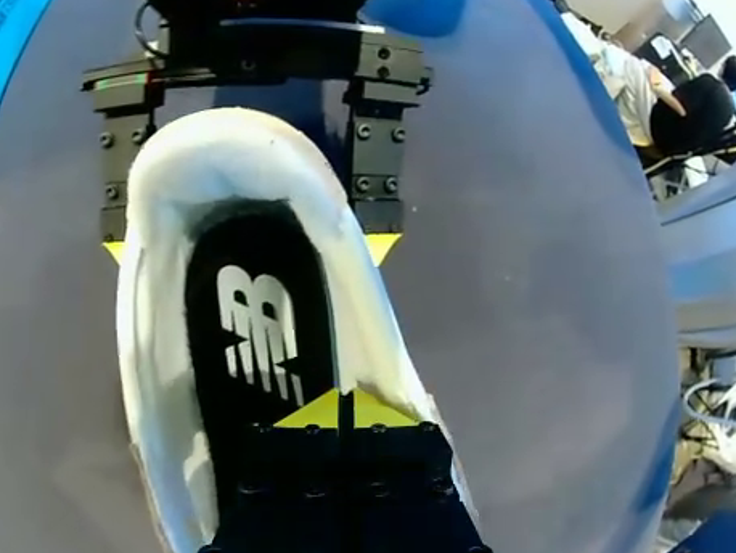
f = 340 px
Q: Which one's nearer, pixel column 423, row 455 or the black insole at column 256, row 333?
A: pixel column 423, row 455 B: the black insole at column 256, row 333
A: A
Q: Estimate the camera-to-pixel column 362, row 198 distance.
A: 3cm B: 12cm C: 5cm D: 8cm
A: B
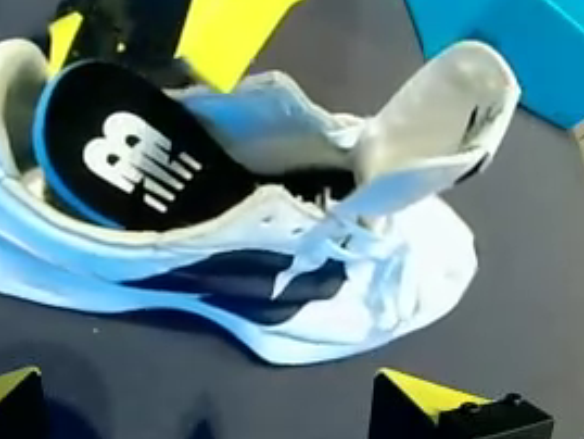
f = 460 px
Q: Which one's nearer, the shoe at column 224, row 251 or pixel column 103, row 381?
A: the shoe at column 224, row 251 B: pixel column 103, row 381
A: A
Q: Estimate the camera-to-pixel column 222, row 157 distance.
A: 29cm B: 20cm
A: B
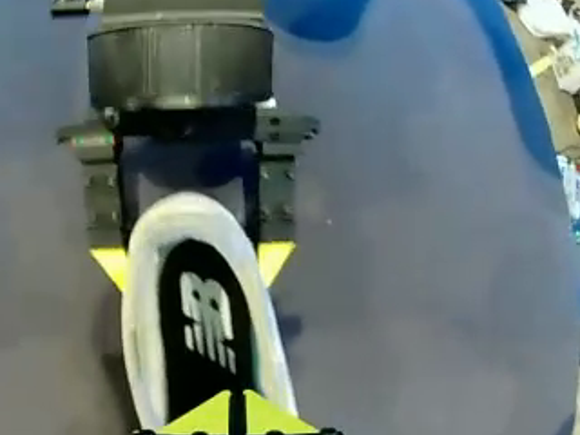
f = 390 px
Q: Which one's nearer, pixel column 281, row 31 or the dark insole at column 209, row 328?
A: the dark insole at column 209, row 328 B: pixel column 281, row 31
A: A
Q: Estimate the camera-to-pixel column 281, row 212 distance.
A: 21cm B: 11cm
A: A
